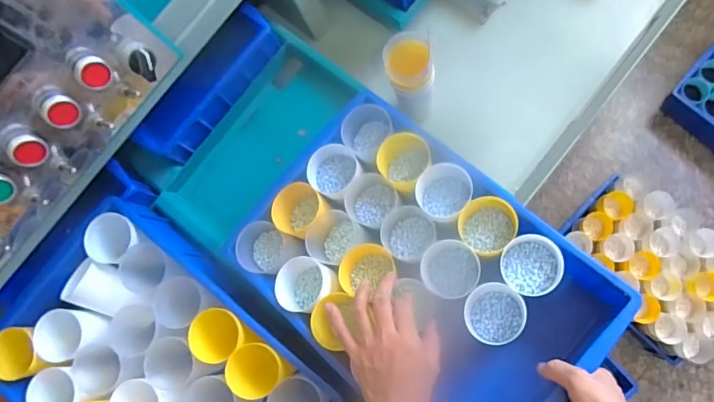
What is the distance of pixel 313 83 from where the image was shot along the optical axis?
773 millimetres

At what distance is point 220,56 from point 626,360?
1097 millimetres

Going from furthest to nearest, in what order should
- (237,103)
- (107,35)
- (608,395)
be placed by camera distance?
(237,103) → (107,35) → (608,395)

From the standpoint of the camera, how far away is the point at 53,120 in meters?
0.459

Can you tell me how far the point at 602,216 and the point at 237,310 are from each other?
2.690 feet

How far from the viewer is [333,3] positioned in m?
0.776

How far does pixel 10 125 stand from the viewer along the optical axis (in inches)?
17.89

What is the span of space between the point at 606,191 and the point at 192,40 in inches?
36.36

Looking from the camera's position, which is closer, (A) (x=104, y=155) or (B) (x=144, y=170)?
(A) (x=104, y=155)

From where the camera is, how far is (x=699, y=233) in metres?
0.952

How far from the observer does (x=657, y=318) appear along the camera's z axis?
2.949ft

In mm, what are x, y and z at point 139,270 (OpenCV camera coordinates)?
(-269, 89, 618)

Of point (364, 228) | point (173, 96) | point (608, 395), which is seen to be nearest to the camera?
point (608, 395)

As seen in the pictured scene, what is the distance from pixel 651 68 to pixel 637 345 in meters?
0.754

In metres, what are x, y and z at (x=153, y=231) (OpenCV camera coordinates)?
(-0.260, 0.042, 0.641)

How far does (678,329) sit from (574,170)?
1.591 ft

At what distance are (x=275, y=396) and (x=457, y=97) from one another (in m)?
0.547

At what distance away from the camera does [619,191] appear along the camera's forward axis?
1.008 meters

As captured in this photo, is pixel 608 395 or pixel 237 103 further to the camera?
pixel 237 103

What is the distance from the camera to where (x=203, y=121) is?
70.8 centimetres

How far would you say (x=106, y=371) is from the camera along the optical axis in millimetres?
601

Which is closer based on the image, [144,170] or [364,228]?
[364,228]

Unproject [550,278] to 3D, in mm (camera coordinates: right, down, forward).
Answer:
(209, 83, 479)
